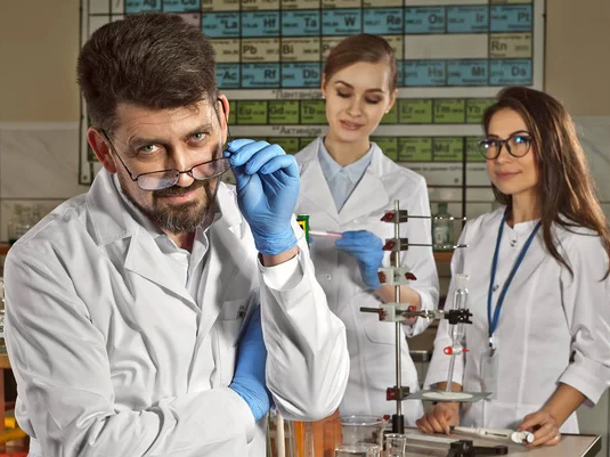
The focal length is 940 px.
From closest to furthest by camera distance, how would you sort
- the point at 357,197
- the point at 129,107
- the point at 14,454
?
the point at 129,107
the point at 14,454
the point at 357,197

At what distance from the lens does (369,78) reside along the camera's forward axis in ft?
8.94

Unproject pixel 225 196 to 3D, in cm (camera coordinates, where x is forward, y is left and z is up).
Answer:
(168, 14, 6)

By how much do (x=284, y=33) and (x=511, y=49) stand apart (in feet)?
3.60

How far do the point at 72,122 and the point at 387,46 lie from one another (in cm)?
247

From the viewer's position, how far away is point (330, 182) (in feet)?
9.58

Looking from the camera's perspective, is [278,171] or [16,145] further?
[16,145]

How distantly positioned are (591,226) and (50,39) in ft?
10.8

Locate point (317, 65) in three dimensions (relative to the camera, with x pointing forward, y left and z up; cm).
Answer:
(459, -6, 80)

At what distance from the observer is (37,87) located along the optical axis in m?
4.85

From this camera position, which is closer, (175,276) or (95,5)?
(175,276)

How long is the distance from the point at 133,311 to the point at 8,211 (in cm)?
358

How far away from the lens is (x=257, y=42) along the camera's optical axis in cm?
465

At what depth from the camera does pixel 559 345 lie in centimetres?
241

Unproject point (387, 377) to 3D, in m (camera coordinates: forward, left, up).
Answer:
(2.77, -0.24, -0.44)

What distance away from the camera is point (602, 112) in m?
4.32

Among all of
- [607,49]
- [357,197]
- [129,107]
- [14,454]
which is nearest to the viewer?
[129,107]

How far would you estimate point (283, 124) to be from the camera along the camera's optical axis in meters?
4.62

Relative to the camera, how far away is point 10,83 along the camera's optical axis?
4883 millimetres

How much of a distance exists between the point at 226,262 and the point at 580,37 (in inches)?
126

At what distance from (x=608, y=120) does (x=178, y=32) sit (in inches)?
129

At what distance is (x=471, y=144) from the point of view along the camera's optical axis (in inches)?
176

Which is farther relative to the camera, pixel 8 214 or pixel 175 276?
pixel 8 214
